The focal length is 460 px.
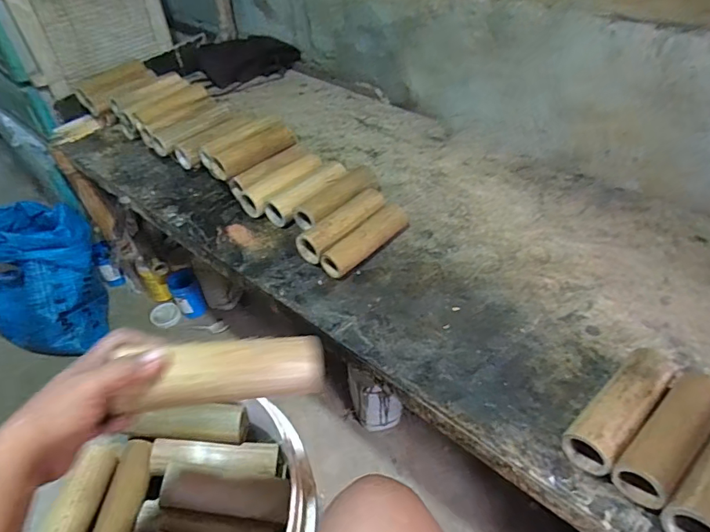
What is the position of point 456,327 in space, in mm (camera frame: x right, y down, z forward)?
(148, 91, 691)

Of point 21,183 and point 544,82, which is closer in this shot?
point 544,82

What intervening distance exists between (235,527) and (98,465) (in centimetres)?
21.1

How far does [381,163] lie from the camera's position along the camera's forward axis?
39.90 inches

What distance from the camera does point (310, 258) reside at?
79.2 centimetres

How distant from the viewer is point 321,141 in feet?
3.600

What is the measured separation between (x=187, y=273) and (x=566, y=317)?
1053 mm

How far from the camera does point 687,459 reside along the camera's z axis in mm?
500

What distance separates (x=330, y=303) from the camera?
731mm

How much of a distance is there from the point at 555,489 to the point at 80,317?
1.311m

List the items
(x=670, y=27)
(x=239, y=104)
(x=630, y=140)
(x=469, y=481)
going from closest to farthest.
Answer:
(x=670, y=27) < (x=630, y=140) < (x=469, y=481) < (x=239, y=104)

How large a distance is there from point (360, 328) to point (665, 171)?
0.670 meters

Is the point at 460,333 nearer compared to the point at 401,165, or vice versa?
the point at 460,333

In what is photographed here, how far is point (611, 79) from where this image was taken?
887 mm

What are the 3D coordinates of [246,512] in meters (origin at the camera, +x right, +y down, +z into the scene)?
(-0.147, 0.331, 0.616)

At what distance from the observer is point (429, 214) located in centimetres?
88.2

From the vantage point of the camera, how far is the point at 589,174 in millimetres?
1005

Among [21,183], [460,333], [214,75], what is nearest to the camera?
[460,333]

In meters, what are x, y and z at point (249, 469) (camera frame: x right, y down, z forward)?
(-0.153, 0.294, 0.662)

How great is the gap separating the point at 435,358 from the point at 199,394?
345 millimetres

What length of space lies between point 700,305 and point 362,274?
51.7 centimetres

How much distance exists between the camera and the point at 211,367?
16.30 inches

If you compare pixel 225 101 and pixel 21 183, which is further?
pixel 21 183
